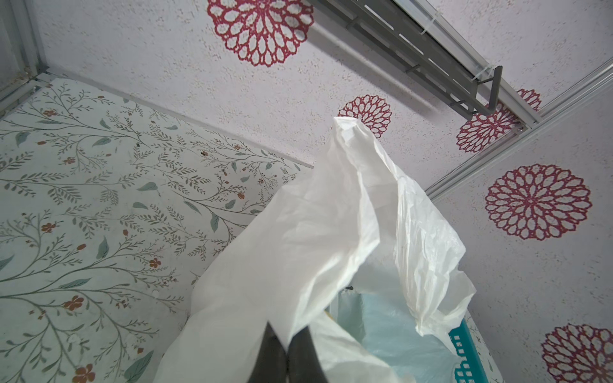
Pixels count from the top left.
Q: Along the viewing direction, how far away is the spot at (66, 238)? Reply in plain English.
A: Its depth is about 28.7 cm.
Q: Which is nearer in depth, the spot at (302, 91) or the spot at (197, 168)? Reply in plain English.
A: The spot at (197, 168) is the nearer one.
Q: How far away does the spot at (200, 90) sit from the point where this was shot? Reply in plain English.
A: Roughly 50.5 cm from the viewpoint.
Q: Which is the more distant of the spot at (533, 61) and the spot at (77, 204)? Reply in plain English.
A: The spot at (533, 61).
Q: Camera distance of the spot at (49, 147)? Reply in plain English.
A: Looks like 34.1 cm.
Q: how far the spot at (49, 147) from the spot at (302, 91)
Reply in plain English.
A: Straight line: 48.7 cm.
